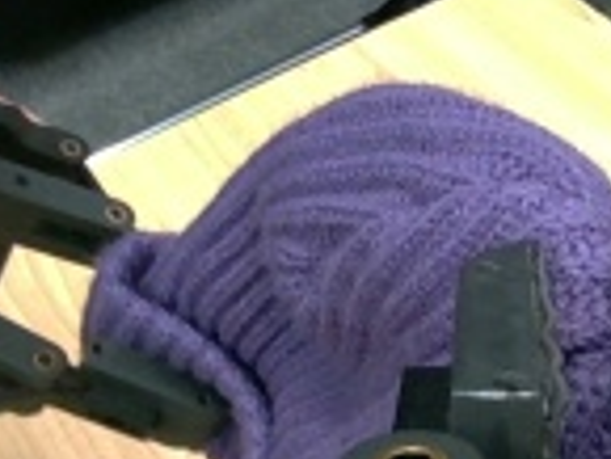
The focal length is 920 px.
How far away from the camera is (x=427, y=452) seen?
70 mm

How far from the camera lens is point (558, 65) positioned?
53.0 centimetres

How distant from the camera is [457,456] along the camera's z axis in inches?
2.74

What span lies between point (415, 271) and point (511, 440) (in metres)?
0.063

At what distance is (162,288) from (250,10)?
147.5cm

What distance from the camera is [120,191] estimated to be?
0.525 meters

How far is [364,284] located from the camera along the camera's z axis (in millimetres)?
150

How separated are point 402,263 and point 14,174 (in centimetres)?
14.2

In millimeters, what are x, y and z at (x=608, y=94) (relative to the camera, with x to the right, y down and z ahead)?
(173, -78, 507)

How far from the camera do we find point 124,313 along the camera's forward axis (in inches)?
9.14

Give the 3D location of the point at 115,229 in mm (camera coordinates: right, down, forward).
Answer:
(-48, 0, 258)

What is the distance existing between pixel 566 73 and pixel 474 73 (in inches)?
2.16

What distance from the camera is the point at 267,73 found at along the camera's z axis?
5.058 feet

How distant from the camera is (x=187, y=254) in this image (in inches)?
8.85

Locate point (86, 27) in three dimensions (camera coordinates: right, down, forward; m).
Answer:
(-0.359, -0.344, 1.690)

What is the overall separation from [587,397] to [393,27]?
0.508 m

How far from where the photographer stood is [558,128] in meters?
0.496

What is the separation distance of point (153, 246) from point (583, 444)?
0.169 metres
